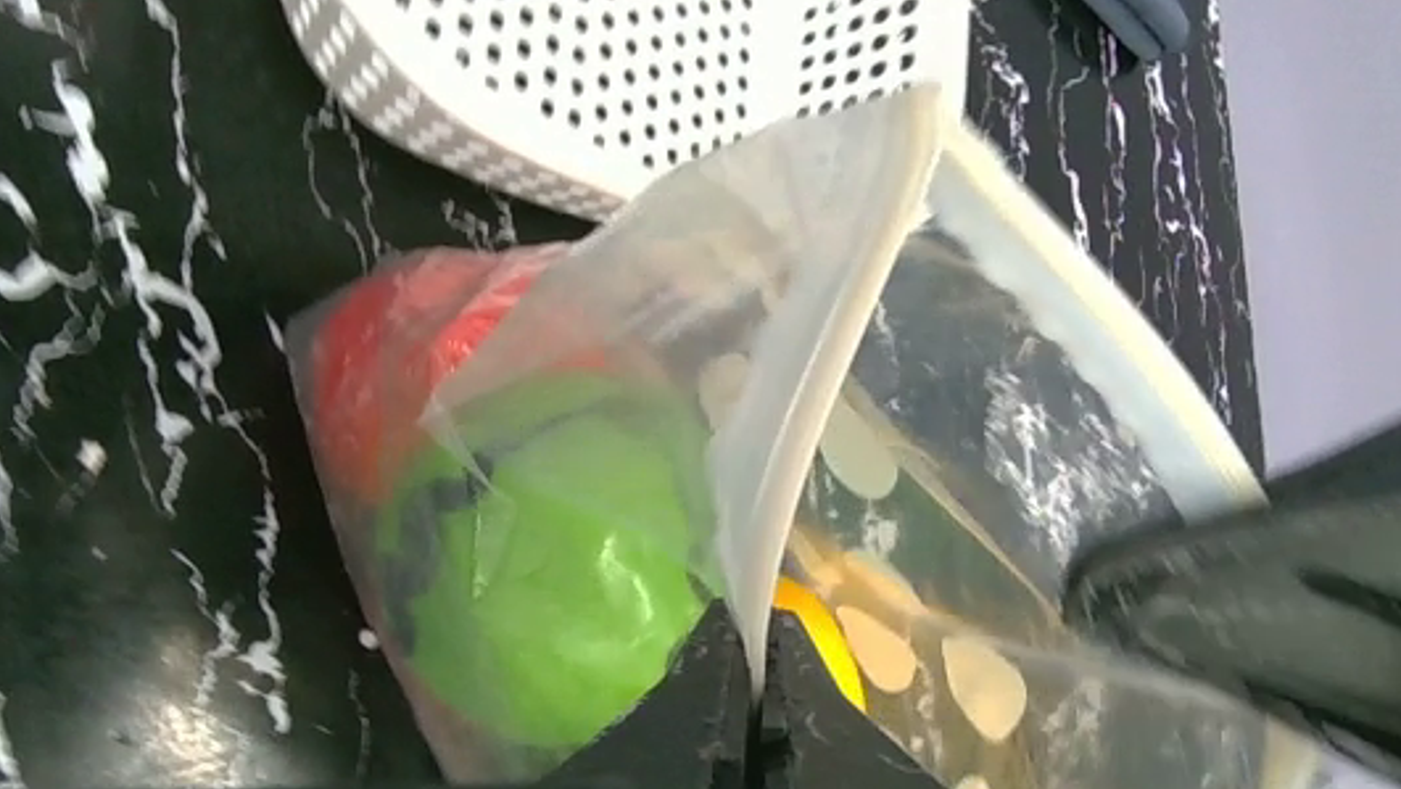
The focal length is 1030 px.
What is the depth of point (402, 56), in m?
0.242
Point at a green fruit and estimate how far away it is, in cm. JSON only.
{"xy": [536, 566], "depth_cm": 20.5}
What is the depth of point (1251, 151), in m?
0.735
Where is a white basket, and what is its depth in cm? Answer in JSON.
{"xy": [558, 25], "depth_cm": 36.5}
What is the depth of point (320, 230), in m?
0.312
